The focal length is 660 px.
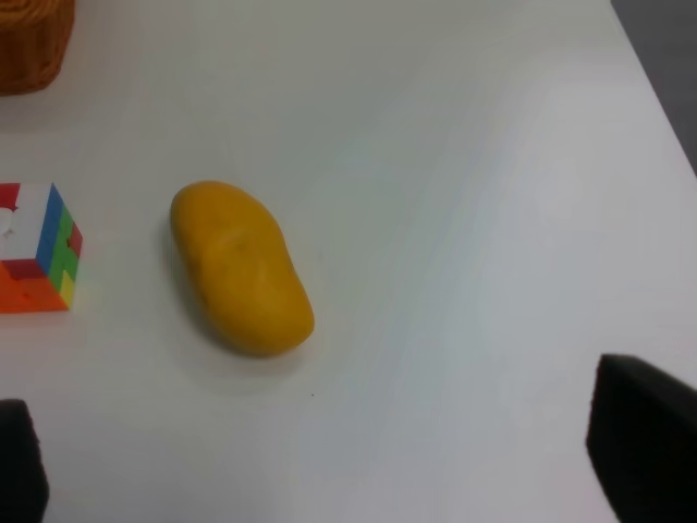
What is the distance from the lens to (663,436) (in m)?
0.09

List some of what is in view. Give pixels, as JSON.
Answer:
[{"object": "table", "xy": [456, 162]}, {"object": "yellow mango", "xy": [242, 269]}, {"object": "puzzle cube", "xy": [38, 248]}]

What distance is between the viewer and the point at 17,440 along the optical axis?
0.316ft

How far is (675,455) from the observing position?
86 millimetres

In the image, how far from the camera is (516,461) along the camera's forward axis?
296mm

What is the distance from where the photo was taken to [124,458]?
0.926 feet

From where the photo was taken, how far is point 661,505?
8.4 centimetres
